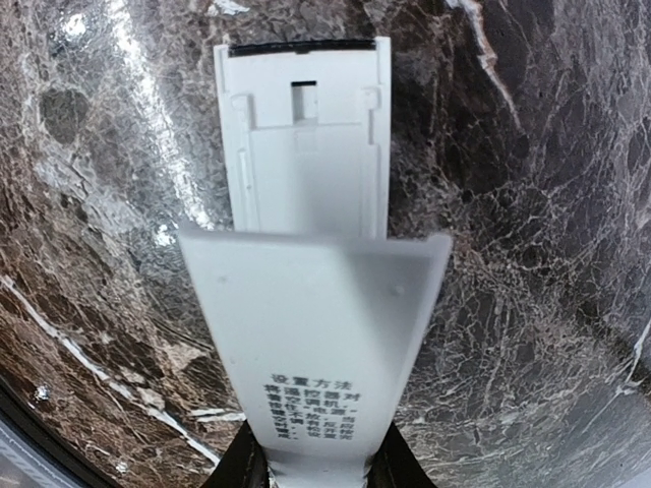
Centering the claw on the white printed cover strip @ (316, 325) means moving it 0.0 centimeters left and 5.9 centimeters up.
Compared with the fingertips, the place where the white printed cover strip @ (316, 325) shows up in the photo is higher.
